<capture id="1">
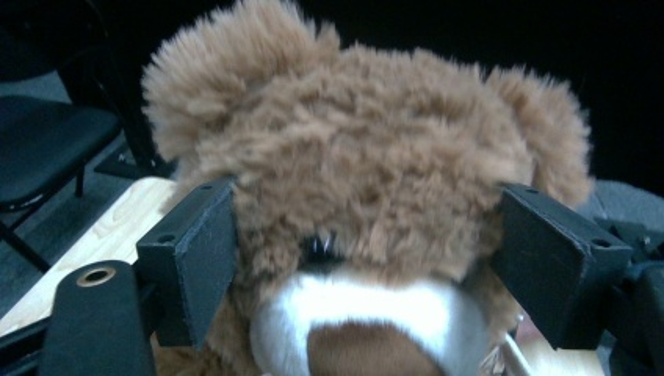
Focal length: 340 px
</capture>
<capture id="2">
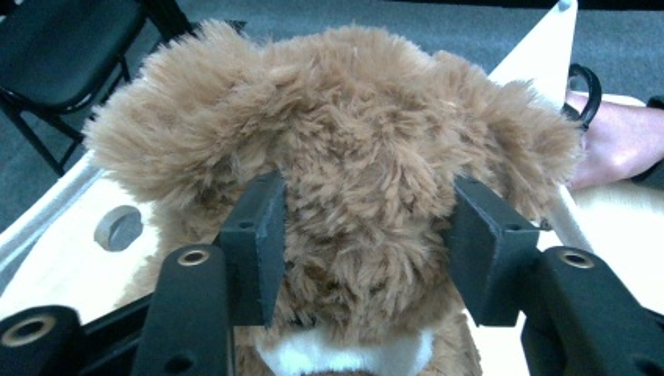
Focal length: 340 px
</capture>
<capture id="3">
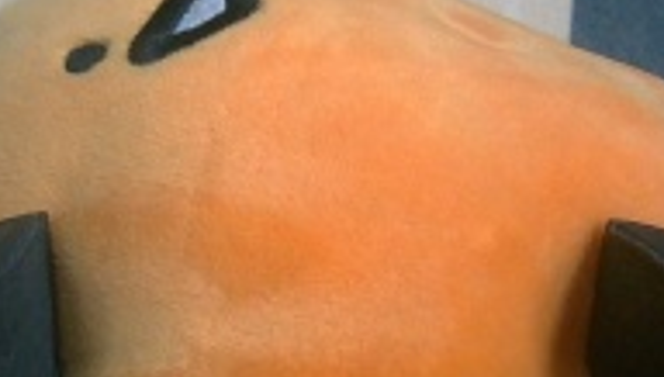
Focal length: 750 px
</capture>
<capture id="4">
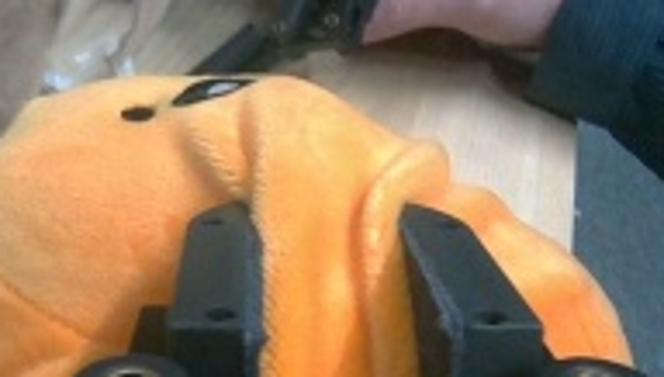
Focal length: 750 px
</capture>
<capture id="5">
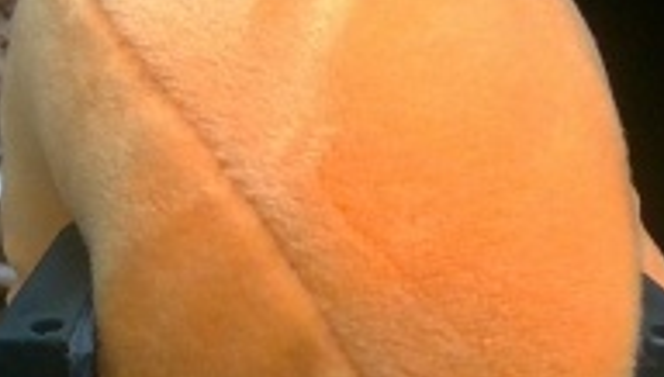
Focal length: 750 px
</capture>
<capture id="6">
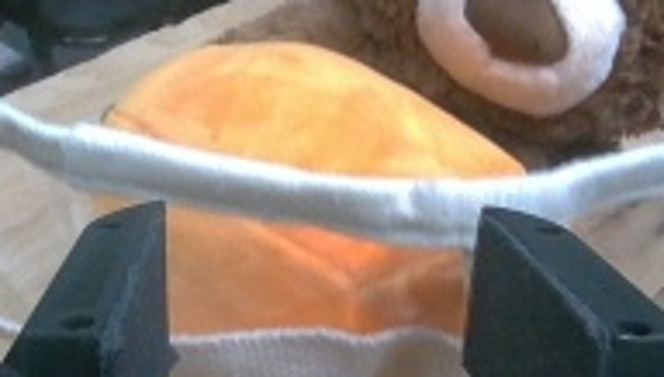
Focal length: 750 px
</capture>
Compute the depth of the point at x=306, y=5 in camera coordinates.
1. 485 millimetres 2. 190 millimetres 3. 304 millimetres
3
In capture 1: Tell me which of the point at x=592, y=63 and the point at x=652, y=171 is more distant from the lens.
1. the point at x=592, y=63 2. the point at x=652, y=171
2
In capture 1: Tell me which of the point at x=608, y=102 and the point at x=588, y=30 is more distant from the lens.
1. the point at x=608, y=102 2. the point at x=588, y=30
1
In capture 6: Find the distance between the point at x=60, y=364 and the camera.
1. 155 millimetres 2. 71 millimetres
2
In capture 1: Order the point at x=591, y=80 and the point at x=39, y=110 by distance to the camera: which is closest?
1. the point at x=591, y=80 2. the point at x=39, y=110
2
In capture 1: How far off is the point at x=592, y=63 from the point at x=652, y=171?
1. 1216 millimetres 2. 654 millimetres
2
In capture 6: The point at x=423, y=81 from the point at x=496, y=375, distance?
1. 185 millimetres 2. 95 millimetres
1
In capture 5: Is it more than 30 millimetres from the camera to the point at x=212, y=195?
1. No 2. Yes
2
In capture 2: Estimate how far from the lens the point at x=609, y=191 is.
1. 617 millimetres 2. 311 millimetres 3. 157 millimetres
2
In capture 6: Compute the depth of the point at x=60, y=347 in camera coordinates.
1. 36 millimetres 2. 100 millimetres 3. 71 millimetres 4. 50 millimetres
3
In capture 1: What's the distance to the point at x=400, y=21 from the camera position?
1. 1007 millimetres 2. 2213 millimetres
1
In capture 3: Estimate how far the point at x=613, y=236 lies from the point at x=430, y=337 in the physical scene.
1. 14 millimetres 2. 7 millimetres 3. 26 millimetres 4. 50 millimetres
3
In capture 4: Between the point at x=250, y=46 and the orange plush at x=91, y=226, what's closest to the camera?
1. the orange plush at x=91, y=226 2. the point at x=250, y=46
1
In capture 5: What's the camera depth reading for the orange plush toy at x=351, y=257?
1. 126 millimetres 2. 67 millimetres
2
